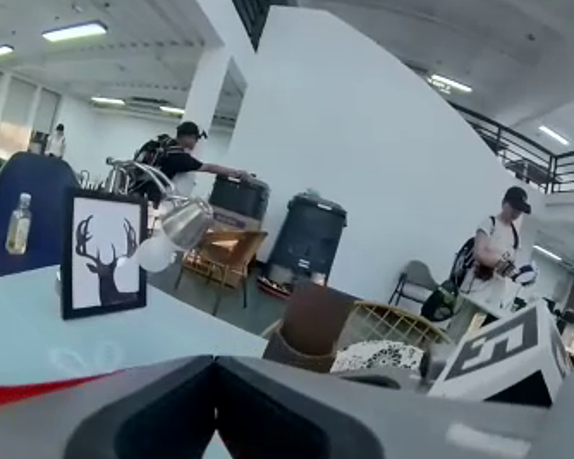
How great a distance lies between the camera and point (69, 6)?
1645 millimetres

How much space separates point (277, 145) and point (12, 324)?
3022 millimetres

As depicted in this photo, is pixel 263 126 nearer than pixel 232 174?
No

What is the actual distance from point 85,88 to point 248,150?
3.222 m

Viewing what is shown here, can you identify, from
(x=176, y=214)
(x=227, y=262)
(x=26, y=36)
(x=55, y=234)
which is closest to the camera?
(x=176, y=214)

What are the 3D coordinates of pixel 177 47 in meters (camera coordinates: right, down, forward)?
(-1.240, -2.340, 2.676)

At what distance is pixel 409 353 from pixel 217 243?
136.9 centimetres

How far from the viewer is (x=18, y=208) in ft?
2.055

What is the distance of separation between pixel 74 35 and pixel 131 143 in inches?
85.11

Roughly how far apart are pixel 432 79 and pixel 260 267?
5.680m

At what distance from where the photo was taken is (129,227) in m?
0.375

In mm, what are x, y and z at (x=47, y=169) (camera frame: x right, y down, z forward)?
(-981, -264, 771)

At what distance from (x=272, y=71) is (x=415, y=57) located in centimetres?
426.9

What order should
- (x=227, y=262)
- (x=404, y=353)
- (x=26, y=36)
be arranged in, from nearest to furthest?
1. (x=404, y=353)
2. (x=227, y=262)
3. (x=26, y=36)

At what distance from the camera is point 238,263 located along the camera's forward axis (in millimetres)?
1841

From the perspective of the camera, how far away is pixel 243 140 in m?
3.037

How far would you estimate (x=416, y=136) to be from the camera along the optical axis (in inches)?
117.52

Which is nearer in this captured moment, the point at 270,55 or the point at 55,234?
the point at 55,234

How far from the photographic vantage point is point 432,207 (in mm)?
3068

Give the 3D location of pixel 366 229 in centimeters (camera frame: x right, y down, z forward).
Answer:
(91.9, 0.0, 306.7)

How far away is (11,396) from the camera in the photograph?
0.126m

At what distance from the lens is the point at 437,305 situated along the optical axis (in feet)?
8.925

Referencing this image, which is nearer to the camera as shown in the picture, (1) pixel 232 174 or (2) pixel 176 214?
(2) pixel 176 214
